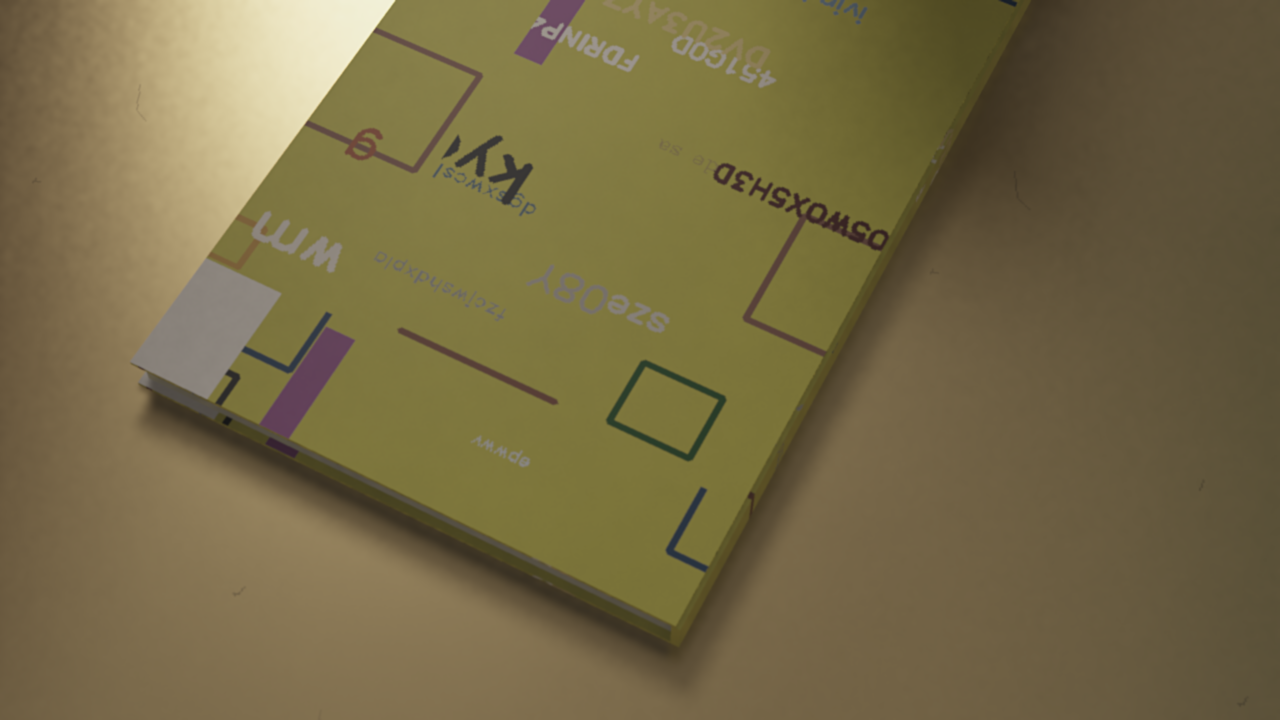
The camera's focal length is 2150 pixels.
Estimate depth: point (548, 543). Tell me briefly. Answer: 17.3 in, roughly.
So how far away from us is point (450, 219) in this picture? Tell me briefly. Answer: Roughly 18.9 in.
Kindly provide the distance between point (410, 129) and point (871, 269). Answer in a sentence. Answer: I'd say 4.3 in.
